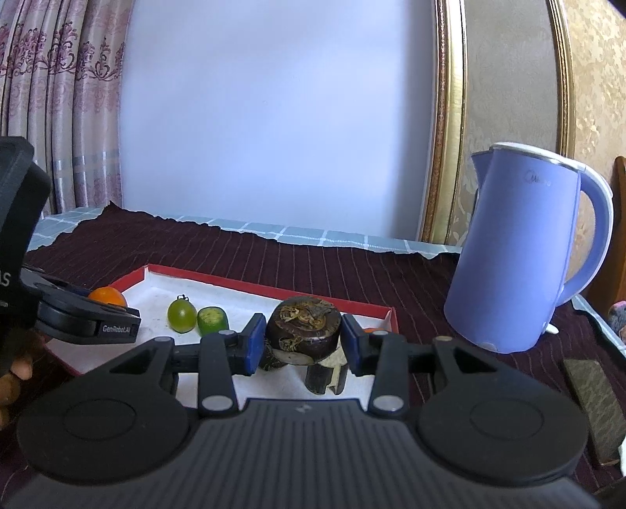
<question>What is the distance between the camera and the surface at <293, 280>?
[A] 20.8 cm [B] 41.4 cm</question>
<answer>B</answer>
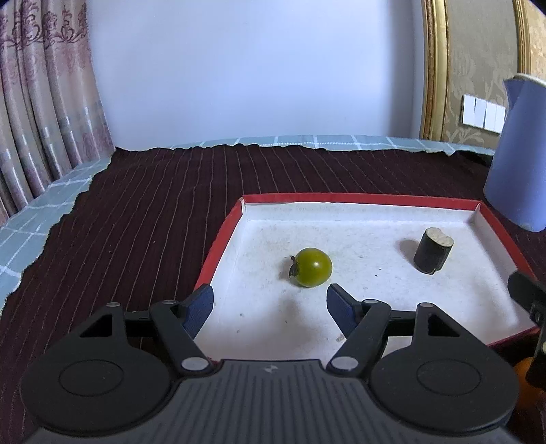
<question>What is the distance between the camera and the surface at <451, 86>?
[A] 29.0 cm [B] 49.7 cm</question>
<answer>B</answer>
